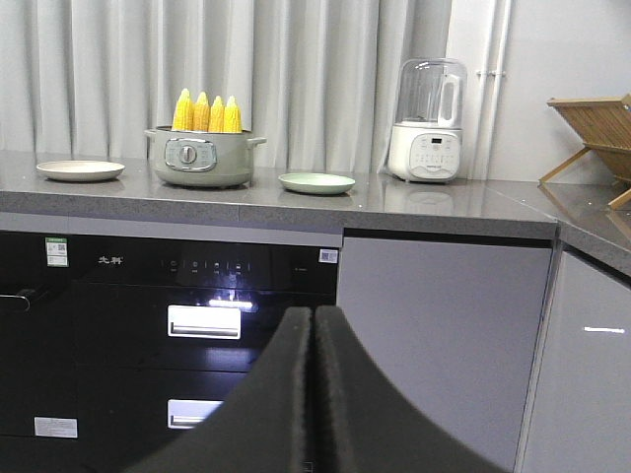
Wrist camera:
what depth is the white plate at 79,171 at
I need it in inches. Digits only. 44.9
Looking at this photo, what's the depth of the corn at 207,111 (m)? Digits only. 1.287
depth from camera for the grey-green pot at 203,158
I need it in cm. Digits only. 112.1
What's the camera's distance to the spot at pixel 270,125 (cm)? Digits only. 164.8
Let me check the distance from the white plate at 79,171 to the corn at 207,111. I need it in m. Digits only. 0.344
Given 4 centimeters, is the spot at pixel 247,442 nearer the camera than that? No
